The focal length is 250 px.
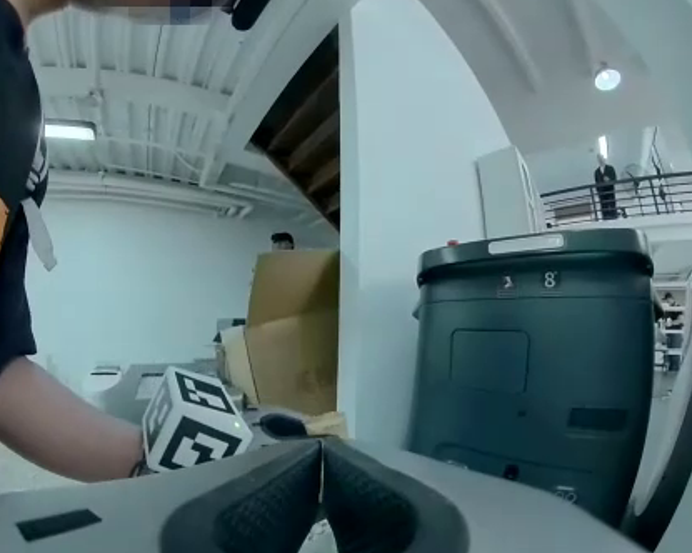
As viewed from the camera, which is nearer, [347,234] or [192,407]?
[192,407]

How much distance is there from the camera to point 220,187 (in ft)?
8.63

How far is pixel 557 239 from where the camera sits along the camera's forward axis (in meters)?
0.36

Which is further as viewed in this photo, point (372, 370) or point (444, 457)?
point (372, 370)

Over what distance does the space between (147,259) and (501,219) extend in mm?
3510

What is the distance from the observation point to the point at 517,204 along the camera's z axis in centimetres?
130.4

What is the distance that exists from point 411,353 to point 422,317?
300 millimetres

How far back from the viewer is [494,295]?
0.48 meters

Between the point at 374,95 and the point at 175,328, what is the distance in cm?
311.9

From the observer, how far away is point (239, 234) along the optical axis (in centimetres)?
334.5

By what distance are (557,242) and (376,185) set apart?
585 mm

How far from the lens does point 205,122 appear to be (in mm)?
1957

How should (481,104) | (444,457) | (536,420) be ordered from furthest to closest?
1. (481,104)
2. (444,457)
3. (536,420)

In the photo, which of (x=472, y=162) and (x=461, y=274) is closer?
(x=461, y=274)

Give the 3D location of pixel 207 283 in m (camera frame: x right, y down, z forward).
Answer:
(-1.794, 0.063, 2.996)

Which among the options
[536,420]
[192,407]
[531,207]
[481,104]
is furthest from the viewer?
[481,104]

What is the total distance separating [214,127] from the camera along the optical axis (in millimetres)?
2025

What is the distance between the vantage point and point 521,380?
0.41 meters

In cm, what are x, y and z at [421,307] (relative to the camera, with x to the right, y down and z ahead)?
(19.6, 7.7, 63.8)

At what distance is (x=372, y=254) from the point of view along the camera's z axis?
783mm

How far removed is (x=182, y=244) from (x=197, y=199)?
0.61 metres

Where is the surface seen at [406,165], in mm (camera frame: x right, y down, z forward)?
(238, -441, 967)

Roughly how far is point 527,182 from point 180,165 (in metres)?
3.32
